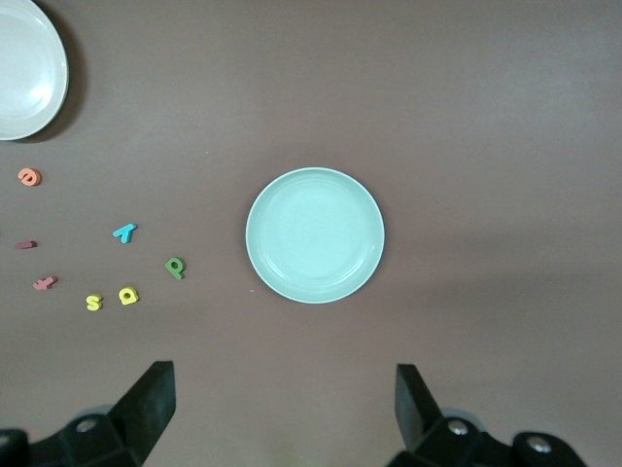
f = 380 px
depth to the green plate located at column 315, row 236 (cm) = 55.9
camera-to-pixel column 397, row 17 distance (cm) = 50.3
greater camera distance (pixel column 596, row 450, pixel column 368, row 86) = pixel column 596, row 450
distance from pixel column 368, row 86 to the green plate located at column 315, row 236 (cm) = 22.6
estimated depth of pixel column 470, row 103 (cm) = 52.2
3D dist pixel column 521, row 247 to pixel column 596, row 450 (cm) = 37.7
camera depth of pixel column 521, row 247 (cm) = 55.9
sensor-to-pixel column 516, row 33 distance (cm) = 50.4
